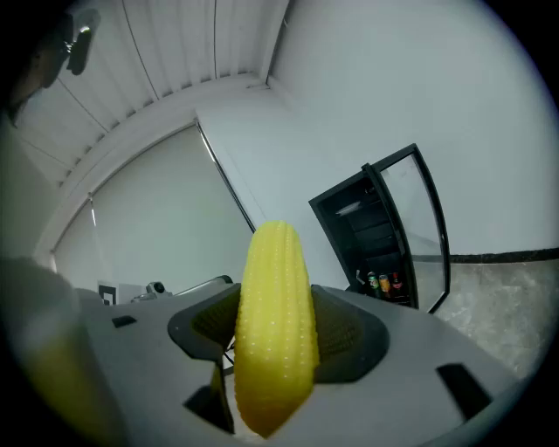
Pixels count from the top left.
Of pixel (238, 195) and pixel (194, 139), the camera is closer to pixel (238, 195).
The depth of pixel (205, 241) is 1.2 m.
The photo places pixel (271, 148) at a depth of 1.2 m.
